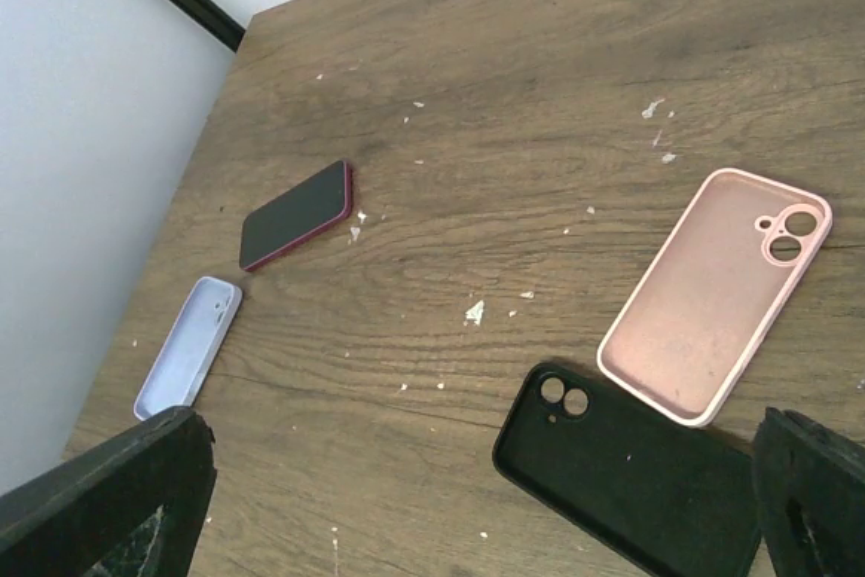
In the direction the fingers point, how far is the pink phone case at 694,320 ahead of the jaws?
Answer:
Roughly 21.8 cm
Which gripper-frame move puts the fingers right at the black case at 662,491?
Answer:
9.9 cm right; 18.6 cm down; 15.3 cm forward
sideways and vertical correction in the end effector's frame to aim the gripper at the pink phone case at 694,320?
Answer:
12.7 cm right; 11.9 cm down
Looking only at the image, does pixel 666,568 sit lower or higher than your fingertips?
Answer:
Lower
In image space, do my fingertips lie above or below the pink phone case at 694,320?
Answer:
Below
